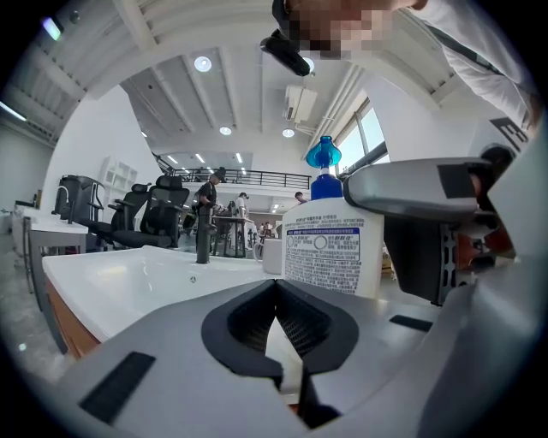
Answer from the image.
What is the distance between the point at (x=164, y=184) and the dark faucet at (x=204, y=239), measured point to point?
roughly 57.0 inches

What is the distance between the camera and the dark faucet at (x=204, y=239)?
roughly 15.1 inches

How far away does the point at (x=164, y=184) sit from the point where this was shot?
roughly 49.3 inches

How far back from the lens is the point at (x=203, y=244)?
roughly 15.0 inches

